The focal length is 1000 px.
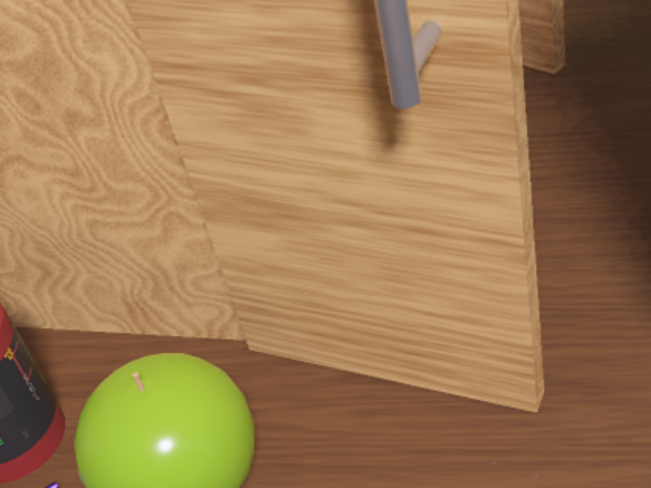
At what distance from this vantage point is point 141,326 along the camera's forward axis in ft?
1.923

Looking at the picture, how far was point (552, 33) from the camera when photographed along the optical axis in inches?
26.83

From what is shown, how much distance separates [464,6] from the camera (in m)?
0.352

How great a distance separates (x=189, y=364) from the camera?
0.469 meters

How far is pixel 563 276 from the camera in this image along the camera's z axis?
562 mm

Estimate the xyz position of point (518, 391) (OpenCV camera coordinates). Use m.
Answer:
(0.094, 0.072, 0.489)

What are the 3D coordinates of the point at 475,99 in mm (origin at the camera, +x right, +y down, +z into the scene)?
(57, -55, 378)

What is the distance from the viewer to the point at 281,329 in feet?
1.758

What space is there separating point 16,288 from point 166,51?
22.4 cm

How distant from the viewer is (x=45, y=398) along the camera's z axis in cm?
52.8

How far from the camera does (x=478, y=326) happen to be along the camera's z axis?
1.535 ft

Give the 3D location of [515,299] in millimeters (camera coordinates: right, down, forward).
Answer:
(85, 25, 445)

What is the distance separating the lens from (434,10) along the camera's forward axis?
0.358 m
